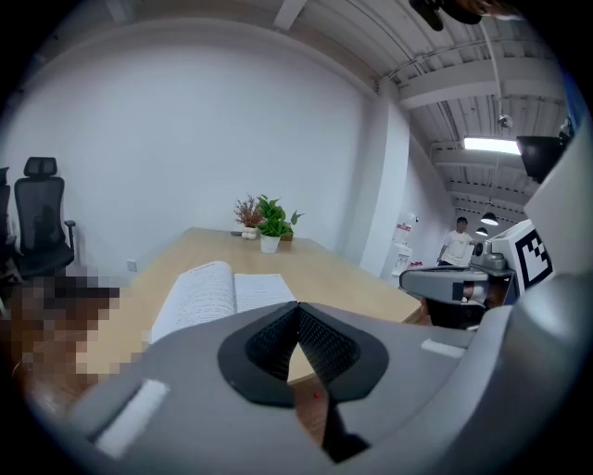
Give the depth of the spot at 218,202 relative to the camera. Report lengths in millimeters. 789
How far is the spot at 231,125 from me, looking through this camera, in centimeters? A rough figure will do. 68
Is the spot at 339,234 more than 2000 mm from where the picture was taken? No.
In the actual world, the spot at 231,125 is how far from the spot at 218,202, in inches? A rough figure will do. 19
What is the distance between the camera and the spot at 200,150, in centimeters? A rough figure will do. 66
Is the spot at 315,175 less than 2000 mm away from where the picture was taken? Yes.
